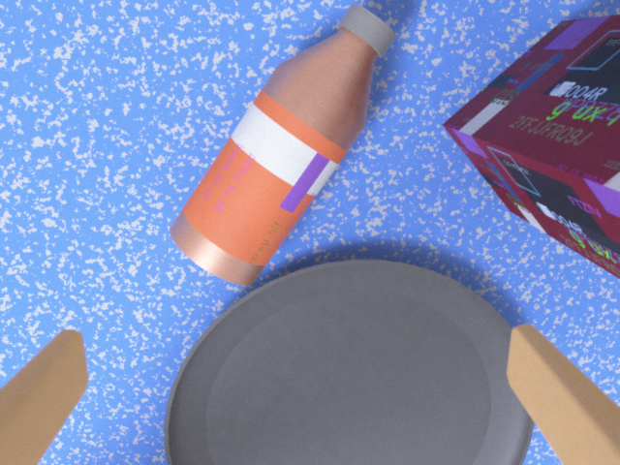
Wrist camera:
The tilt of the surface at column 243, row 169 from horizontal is 32°.
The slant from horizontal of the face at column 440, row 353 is 0°.
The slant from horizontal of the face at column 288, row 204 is 31°.
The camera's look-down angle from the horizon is 72°.
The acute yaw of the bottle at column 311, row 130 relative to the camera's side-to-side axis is 55°.
